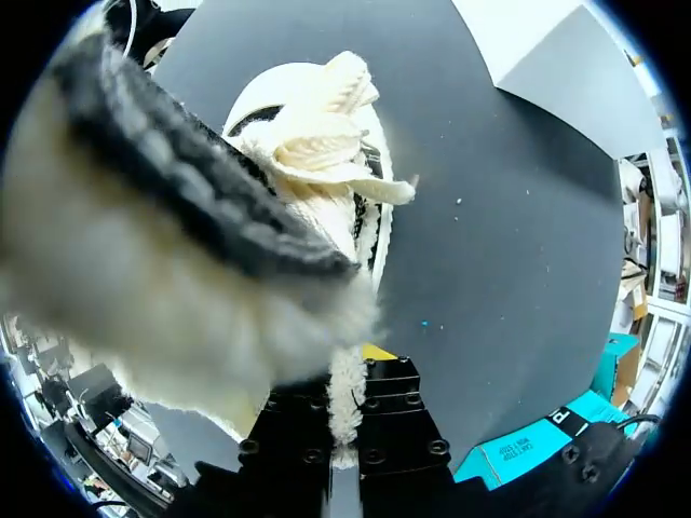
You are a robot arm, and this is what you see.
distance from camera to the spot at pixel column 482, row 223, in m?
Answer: 0.141 m
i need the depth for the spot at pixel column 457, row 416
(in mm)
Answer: 152 mm
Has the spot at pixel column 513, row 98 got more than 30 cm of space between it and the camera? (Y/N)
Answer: N
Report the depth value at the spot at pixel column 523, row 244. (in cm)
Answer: 14.3 cm
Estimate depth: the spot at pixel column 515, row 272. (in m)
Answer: 0.144 m
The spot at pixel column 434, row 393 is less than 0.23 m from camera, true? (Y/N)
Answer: Y
